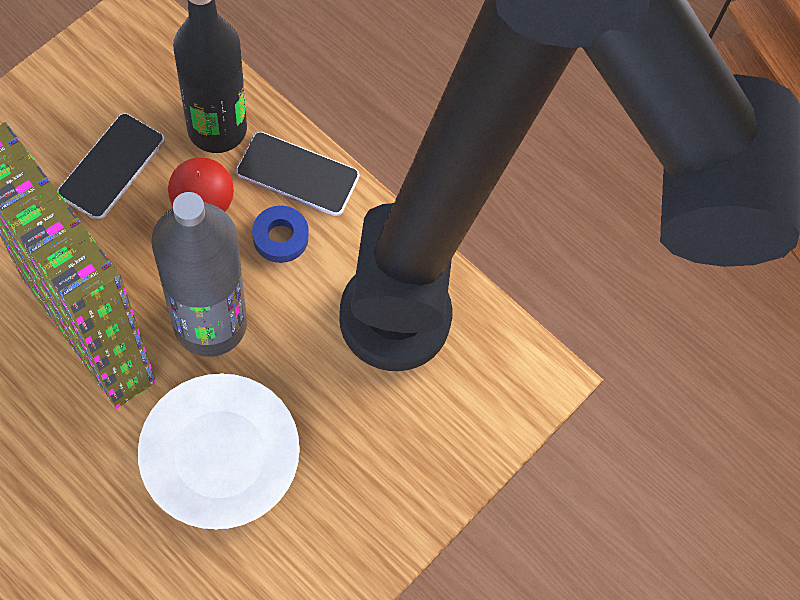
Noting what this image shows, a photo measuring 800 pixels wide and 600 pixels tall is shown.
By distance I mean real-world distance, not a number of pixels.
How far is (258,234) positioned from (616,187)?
1.271m

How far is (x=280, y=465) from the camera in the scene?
1.466 meters

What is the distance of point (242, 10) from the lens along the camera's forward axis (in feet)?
9.085

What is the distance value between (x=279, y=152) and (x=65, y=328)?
0.370 metres

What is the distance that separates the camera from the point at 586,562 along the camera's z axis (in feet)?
7.760

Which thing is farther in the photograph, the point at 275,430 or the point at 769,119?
the point at 275,430

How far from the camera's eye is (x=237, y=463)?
4.835 ft

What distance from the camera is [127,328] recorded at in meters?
1.327

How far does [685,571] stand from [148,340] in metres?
1.263

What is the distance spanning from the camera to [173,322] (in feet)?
4.831

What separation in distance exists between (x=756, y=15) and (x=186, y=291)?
1.544m

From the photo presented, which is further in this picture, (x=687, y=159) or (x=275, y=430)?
(x=275, y=430)

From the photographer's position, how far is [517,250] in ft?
8.520

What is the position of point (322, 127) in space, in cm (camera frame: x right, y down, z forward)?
(-16.1, -35.8, 267.4)

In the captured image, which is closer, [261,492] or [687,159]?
[687,159]

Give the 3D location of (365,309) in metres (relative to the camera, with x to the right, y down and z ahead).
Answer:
(-0.037, 0.010, 1.392)

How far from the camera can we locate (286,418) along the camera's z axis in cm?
148.1
